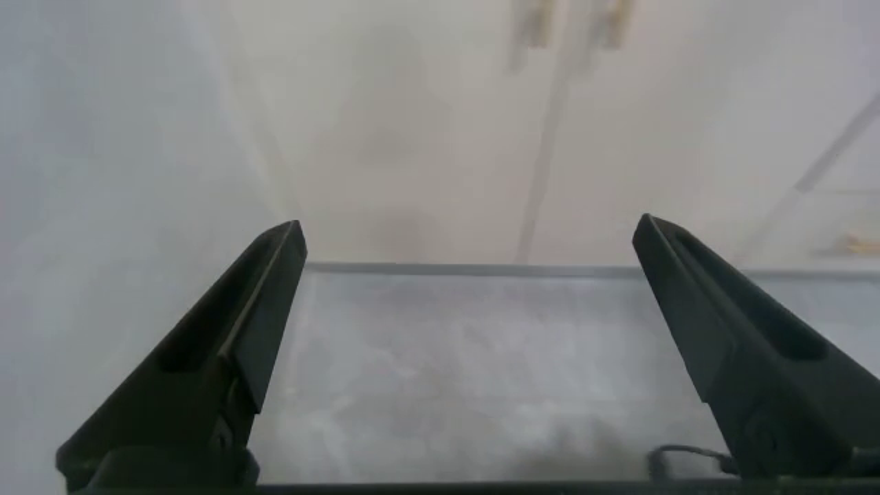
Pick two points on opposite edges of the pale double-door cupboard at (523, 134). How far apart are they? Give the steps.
Actual span ≈ 80.0 cm
Opposite edges: (253, 134), (847, 134)
Span in the image = 847 - 253 = 594 px
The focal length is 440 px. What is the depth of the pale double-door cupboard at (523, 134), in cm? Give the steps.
Depth = focal length · actual span / span in the image = 440 · 80.0 / 594 = 59.3 cm
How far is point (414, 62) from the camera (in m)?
0.517
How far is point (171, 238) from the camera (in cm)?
48.0
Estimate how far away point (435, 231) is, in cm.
76.0
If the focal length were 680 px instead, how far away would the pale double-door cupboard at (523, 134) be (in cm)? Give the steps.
Depth = focal length · actual span / span in the image = 680 · 80.0 / 594 = 91.6 cm
